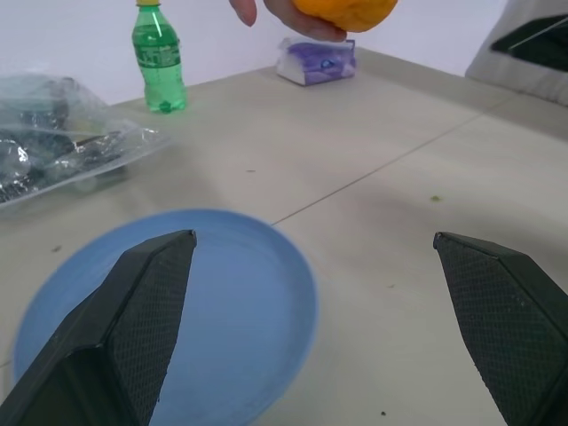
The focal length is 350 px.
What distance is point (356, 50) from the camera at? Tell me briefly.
Approximately 0.855 meters.
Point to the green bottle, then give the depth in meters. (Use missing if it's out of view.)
(157, 62), 0.503 meters
